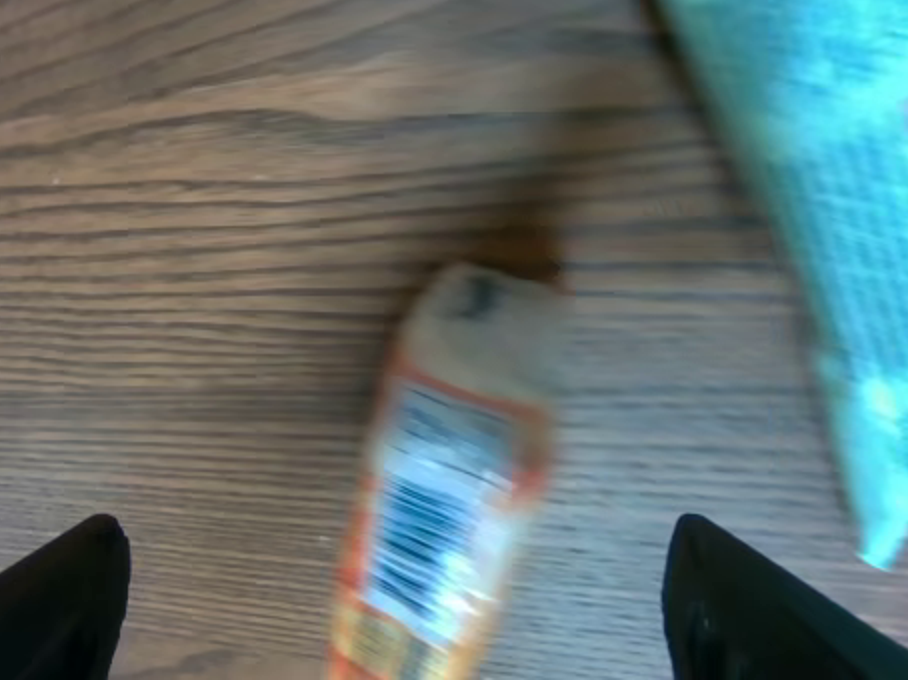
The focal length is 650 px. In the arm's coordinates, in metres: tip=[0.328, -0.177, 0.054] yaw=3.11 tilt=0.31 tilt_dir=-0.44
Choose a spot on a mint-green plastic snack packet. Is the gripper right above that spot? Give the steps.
Mint-green plastic snack packet: at (857, 53)
Going straight down, the gripper lands at: (430, 443)
Error right in the picture ≈ 0.058 m
Error up in the picture ≈ 0.069 m
Picture right, in the arm's axes = (cos(yaw), sin(yaw)) = (cos(3.11), sin(3.11)) = (-1.000, 0.032)
Picture up, in the arm's axes = (-sin(yaw), cos(yaw)) = (-0.032, -1.000)
Move = error right × picture right + error up × picture up = 0.058 × (-1.000, 0.032) + 0.069 × (-0.032, -1.000) = (-0.060, -0.067) m
Goal = tip + move = (0.328, -0.177) + (-0.060, -0.067) = (0.268, -0.244) m
Distance to move = √((-0.060)² + (-0.067)²) = 0.090 m
Lined up (within 0.02 m)? 0.090 ≥ 0.02, so no
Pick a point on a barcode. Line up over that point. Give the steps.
Barcode: at (427, 517)
Going straight down, the gripper lands at: (430, 443)
Error right in the picture ≈ 0.001 m
Error up in the picture ≈ -0.016 m
Picture right, in the arm's axes = (cos(yaw), sin(yaw)) = (cos(3.11), sin(3.11)) = (-1.000, 0.032)
Picture up, in the arm's axes = (-sin(yaw), cos(yaw)) = (-0.032, -1.000)
Move = error right × picture right + error up × picture up = 0.001 × (-1.000, 0.032) + (-0.016) × (-0.032, -1.000) = (0.000, 0.016) m
Goal = tip + move = (0.328, -0.177) + (0.000, 0.016) = (0.328, -0.161) m
Distance to move = √(0.000² + 0.016²) = 0.016 m
Lined up before the move (within 0.02 m)? 0.016 < 0.02, so yes
